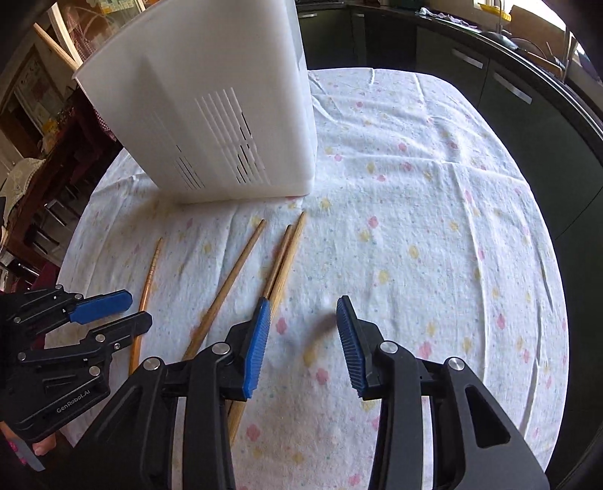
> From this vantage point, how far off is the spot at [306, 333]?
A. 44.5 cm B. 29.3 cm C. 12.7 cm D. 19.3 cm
C
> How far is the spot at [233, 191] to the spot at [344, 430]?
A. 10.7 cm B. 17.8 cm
B
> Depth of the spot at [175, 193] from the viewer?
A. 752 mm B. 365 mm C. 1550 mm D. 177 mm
D
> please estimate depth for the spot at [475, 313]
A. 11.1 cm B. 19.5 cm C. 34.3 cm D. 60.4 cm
A
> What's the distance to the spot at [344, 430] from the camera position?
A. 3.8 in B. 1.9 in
A
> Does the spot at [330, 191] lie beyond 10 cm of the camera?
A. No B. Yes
B
